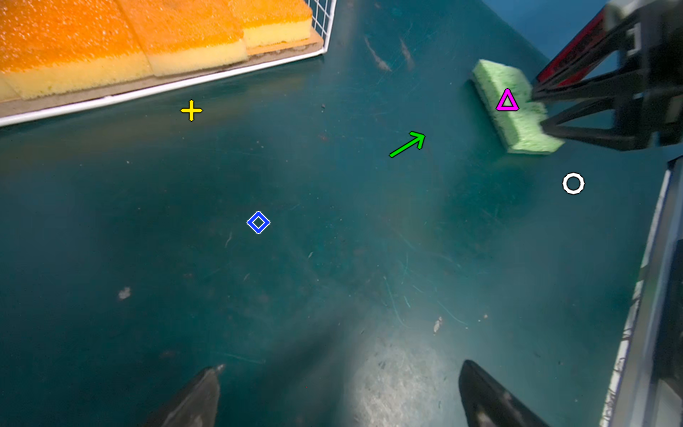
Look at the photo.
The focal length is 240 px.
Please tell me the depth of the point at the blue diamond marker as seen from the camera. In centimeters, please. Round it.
Looking through the camera, the point at the blue diamond marker is about 16cm away.
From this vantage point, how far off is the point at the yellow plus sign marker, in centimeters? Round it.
The camera sees the point at the yellow plus sign marker at a depth of 19cm.
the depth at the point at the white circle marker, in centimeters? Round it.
The image puts the point at the white circle marker at a depth of 29cm.
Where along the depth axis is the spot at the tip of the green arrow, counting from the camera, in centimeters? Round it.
The spot at the tip of the green arrow sits 25cm from the camera.
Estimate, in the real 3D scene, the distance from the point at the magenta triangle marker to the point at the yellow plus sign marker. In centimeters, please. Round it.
From the point at the magenta triangle marker to the point at the yellow plus sign marker it is 31cm.
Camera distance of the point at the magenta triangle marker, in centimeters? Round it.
The distance from the camera to the point at the magenta triangle marker is 28cm.
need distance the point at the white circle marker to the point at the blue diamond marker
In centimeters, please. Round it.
From the point at the white circle marker to the point at the blue diamond marker it is 35cm.
